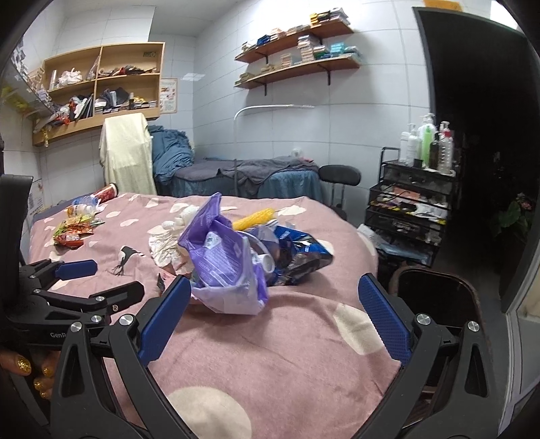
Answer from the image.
Q1. Answer this for the image: the point at (250, 189) closer to the camera than the point at (206, 179)?
A1. yes

Q2. From the camera, how far is the point at (186, 154)? [centimeters] Roughly is fine.
A2. approximately 201 cm

Q3. in the picture how much farther away the point at (293, 85) is than the point at (216, 355)
[centimeters] Roughly is fine.
A3. approximately 134 cm

Q4. Which is at a greater distance from the camera, the point at (231, 189) or the point at (281, 363)?
A4. the point at (231, 189)

Q5. what is distance between the point at (281, 363) and the point at (231, 189)
[centimeters] Roughly is fine.
A5. approximately 111 cm

Q6. Calculate the distance from the point at (206, 179) to the point at (216, 355). [centimeters] Roughly is fine.
A6. approximately 134 cm

